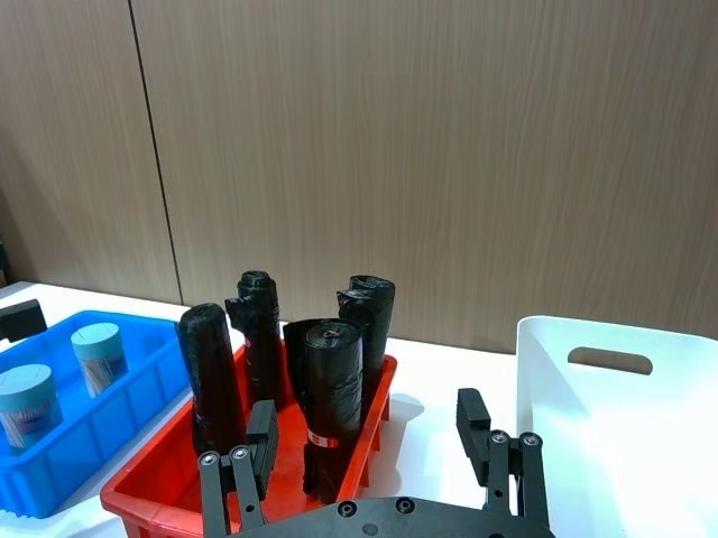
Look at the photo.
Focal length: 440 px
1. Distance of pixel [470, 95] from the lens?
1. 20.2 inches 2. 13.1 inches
1
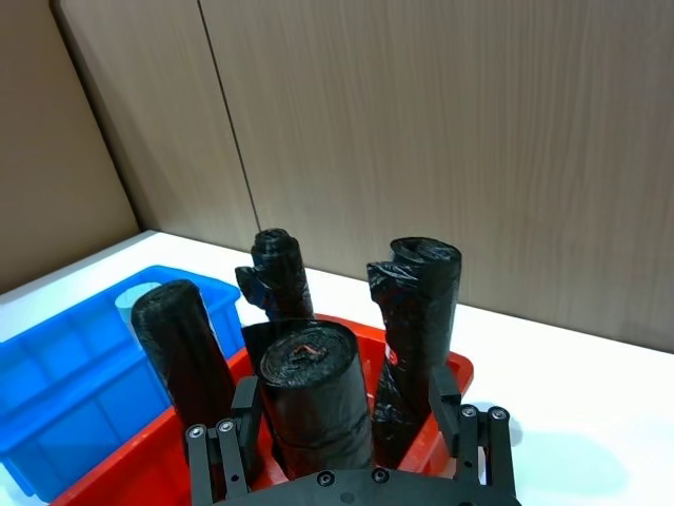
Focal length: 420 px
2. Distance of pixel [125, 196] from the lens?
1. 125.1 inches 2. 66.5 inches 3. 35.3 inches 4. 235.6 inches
3
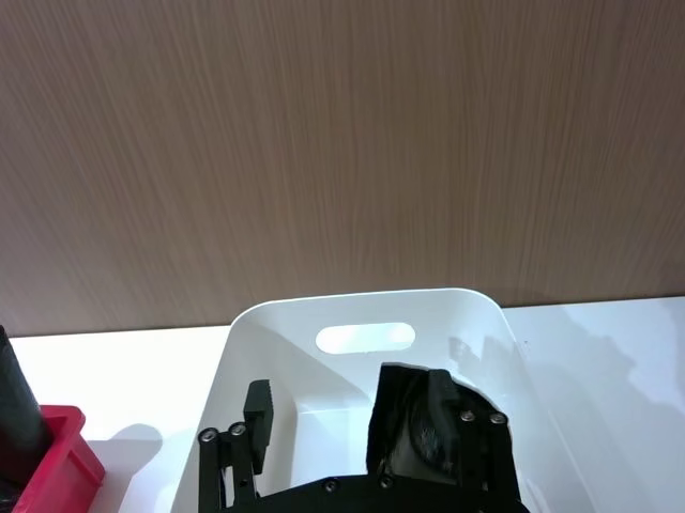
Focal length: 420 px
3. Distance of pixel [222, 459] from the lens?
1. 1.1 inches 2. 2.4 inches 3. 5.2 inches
3
